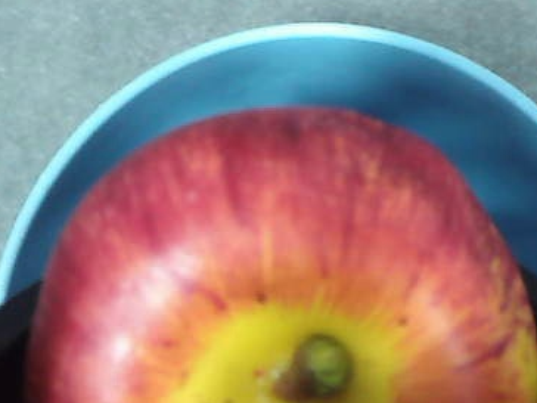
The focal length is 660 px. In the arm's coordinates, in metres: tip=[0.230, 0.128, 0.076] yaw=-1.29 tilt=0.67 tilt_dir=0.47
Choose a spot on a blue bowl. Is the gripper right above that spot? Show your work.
Blue bowl: pixel (393, 76)
Spot straight below the gripper: (292, 271)
Offset right in the image: about 0.020 m
Offset up in the image: about 0.041 m
Image right, in the arm's axes = (cos(yaw), sin(yaw)) = (cos(-1.29), sin(-1.29)) = (0.277, -0.961)
Image up, in the arm's axes = (-sin(yaw), cos(yaw)) = (0.961, 0.277)
Move = offset right * image right + offset up * image up = 0.020 * (0.277, -0.961) + 0.041 * (0.961, 0.277) = (0.045, -0.008) m
New position = tip + move = (0.230, 0.128) + (0.045, -0.008) = (0.275, 0.120) m
Distance to move = sqrt(0.045^2 + (-0.008)^2) = 0.046 m
Lined up (within 0.02 m)? 0.046 >= 0.02, so no
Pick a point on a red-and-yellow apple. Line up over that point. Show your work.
Red-and-yellow apple: pixel (291, 278)
Spot straight below the gripper: (292, 271)
Offset right in the image: about 0.006 m
Offset up in the image: about -0.003 m
Image right, in the arm's axes = (cos(yaw), sin(yaw)) = (cos(-1.29), sin(-1.29)) = (0.277, -0.961)
Image up, in the arm's axes = (-sin(yaw), cos(yaw)) = (0.961, 0.277)
Move = offset right * image right + offset up * image up = 0.006 * (0.277, -0.961) + (-0.003) * (0.961, 0.277) = (-0.001, -0.007) m
New position = tip + move = (0.230, 0.128) + (-0.001, -0.007) = (0.229, 0.121) m
Distance to move = sqrt((-0.001)^2 + (-0.007)^2) = 0.007 m
Already lined up (within 0.02 m)? 0.007 < 0.02, so yes
